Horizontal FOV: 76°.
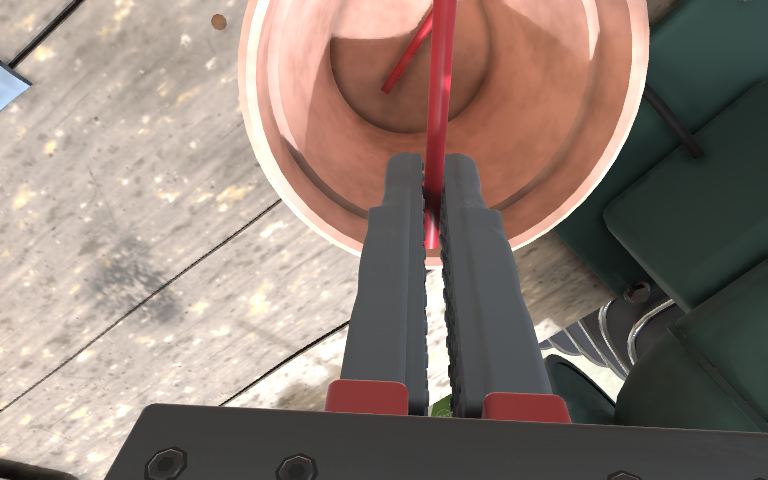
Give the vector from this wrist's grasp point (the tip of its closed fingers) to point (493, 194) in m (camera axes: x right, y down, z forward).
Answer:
(0.036, 0.000, 0.065)

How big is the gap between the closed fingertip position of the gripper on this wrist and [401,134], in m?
0.129

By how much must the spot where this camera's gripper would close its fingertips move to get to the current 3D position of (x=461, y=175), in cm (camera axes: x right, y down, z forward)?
(0.7, 0.2, -2.1)

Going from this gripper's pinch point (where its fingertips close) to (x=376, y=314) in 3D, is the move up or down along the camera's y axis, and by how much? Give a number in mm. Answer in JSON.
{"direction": "down", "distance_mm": 35}

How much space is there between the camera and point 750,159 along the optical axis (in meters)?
0.249

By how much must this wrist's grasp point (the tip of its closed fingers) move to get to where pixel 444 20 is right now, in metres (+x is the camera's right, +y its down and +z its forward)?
(-0.002, -0.028, -0.055)

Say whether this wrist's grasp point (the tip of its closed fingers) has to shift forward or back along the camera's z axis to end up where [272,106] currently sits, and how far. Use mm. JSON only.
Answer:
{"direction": "forward", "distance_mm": 31}

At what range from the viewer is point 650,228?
0.269m

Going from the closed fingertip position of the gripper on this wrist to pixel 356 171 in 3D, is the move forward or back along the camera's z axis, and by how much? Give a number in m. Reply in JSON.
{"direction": "forward", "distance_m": 0.075}

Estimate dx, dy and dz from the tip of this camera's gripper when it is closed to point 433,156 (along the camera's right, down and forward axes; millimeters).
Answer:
(-2, -1, -33)

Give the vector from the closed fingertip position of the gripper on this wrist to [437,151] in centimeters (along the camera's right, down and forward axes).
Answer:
(-0.1, -0.2, -3.5)

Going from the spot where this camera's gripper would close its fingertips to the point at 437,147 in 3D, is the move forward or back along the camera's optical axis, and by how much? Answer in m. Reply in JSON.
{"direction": "back", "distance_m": 0.035}

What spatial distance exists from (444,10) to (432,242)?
0.216 ft

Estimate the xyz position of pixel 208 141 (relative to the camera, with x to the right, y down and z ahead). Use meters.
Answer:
(-0.102, -0.057, 0.290)

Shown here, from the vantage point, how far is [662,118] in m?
0.268

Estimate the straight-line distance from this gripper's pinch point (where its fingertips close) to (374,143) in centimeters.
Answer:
11.1

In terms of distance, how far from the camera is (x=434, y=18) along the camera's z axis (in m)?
0.112

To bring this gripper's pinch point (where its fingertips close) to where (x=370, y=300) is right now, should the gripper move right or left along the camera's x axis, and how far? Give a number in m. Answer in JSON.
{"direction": "left", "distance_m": 0.018}
